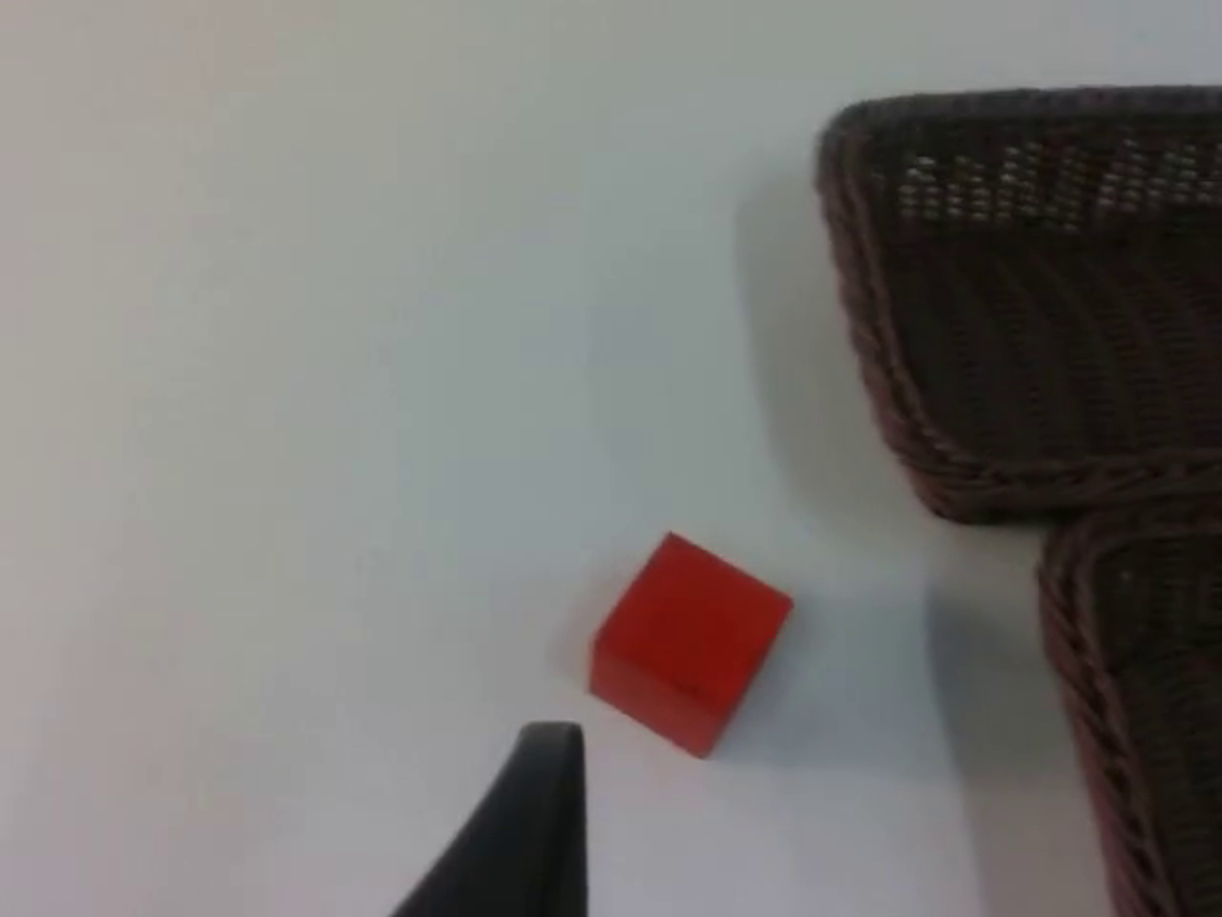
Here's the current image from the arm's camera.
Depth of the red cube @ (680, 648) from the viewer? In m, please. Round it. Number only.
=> 0.37
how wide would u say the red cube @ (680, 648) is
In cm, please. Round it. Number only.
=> 5
